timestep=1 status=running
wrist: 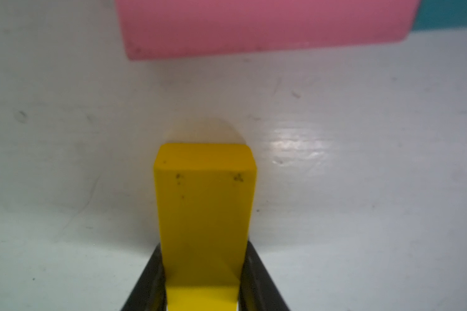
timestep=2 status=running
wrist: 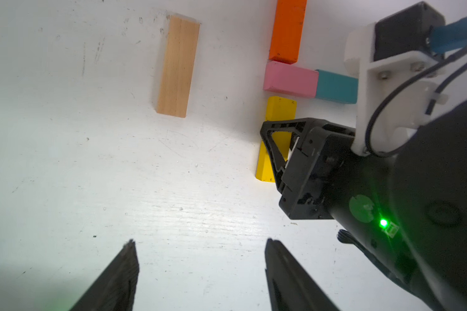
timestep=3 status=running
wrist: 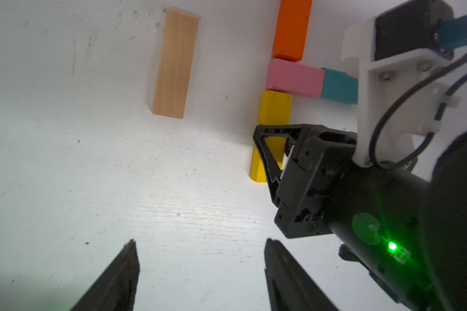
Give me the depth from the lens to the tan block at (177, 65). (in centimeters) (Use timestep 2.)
It's about 20.7 centimeters away.
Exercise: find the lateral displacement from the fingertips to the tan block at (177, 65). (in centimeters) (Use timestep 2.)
My estimate is 2.8 centimeters left.
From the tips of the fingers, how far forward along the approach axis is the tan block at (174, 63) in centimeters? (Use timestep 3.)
Approximately 13.7 centimeters.
